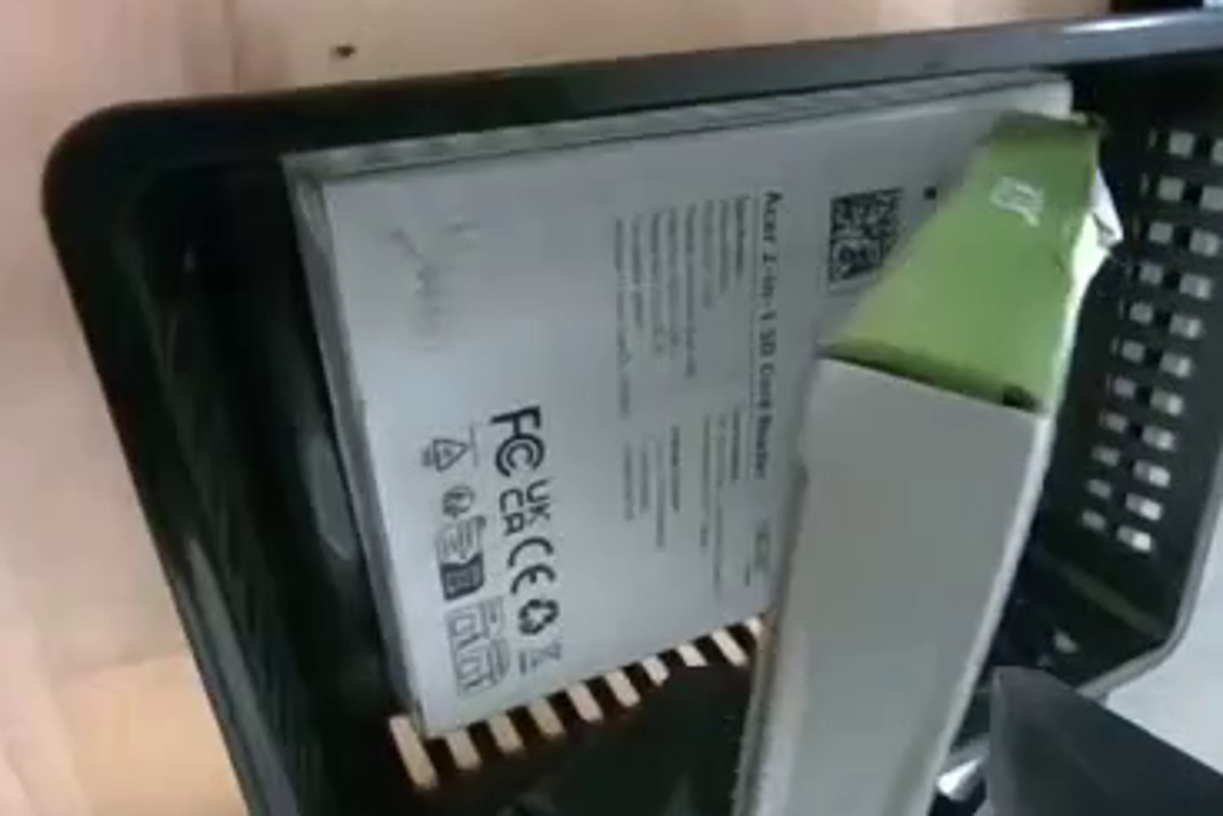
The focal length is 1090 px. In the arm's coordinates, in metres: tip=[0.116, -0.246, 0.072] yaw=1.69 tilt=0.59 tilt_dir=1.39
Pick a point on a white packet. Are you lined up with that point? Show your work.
White packet: at (858, 714)
Going straight down, the gripper lands at: (605, 480)
Offset right in the picture ≈ -0.015 m, after correcting for the viewing angle (in raw pixels, the point is right of the landing spot)
Offset up in the picture ≈ 0.019 m, after correcting for the viewing angle (in raw pixels, the point is below the landing spot)
Picture right, in the arm's axes = (cos(yaw), sin(yaw)) = (cos(1.69), sin(1.69)) = (-0.119, 0.993)
Picture up, in the arm's axes = (-sin(yaw), cos(yaw)) = (-0.993, -0.119)
Move = offset right × picture right + offset up × picture up = -0.015 × (-0.119, 0.993) + 0.019 × (-0.993, -0.119) = (-0.017, -0.017) m
Target = tip + move = (0.116, -0.246) + (-0.017, -0.017) = (0.099, -0.263) m
Length of the move = √((-0.017)² + (-0.017)²) = 0.024 m
Lined up (within 0.02 m)? 0.024 ≥ 0.02, so no
